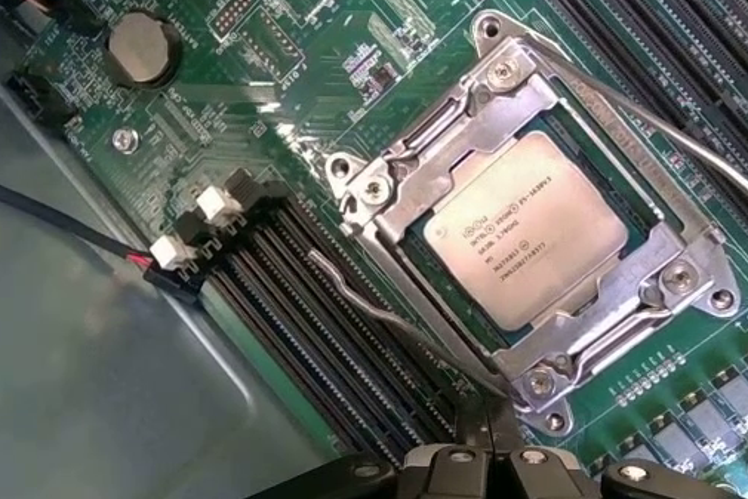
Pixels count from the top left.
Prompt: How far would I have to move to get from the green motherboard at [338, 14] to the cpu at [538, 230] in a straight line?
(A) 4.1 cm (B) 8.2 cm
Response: B

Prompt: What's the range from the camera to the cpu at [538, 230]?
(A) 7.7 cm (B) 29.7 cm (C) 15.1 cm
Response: C

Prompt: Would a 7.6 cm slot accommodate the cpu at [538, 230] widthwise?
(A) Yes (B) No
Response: A

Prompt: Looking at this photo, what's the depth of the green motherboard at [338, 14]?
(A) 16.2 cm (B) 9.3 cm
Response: A

